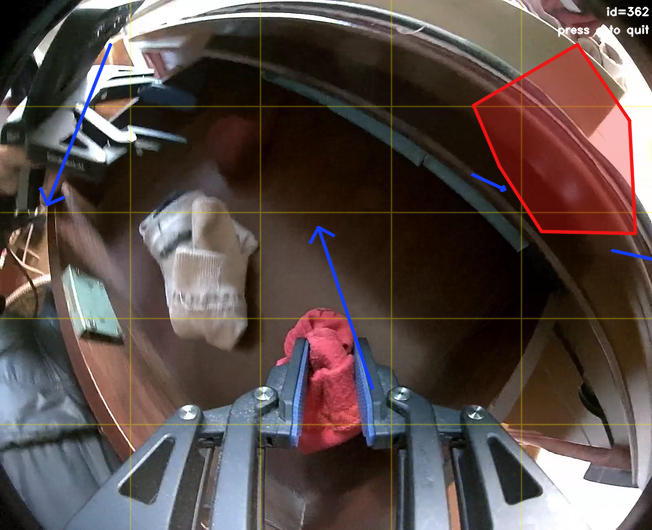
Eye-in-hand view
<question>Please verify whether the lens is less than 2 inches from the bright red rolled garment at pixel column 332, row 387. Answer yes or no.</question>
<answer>No.</answer>
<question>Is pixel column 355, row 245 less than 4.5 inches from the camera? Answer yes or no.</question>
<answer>No.</answer>
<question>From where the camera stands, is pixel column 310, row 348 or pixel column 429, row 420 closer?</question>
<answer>pixel column 429, row 420</answer>
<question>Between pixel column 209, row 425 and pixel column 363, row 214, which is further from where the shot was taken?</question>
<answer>pixel column 363, row 214</answer>
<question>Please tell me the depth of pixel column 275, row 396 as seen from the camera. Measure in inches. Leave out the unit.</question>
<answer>2.9</answer>
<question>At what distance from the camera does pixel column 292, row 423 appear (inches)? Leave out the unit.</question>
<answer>2.6</answer>
